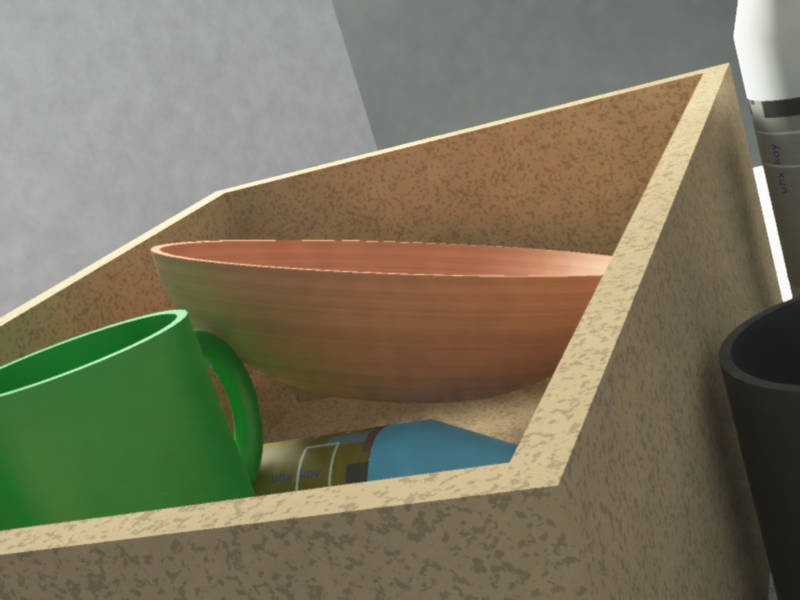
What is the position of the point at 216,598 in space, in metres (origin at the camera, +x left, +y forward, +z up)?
(0.032, 0.207, -0.051)

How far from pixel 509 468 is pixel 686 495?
3.53 inches

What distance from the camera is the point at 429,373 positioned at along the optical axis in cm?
39.1

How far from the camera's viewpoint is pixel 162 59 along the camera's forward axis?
3476mm

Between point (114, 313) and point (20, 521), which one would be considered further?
point (114, 313)

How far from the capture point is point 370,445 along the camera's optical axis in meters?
0.402

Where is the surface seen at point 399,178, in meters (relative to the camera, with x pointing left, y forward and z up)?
(0.000, 0.571, 0.058)

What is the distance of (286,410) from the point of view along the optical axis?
62.1 centimetres

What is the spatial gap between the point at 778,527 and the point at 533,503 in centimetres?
14.4

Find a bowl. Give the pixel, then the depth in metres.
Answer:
(386,312), 0.369 metres

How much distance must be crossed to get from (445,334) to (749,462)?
0.106m

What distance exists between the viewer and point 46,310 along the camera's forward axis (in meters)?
0.463

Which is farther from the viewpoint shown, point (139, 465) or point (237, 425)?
point (237, 425)

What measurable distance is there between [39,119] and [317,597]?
3.179 metres

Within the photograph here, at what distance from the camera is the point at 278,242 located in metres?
0.529

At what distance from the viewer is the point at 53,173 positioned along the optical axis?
10.547 feet

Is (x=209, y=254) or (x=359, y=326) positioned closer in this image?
(x=359, y=326)

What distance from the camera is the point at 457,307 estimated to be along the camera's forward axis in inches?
14.53
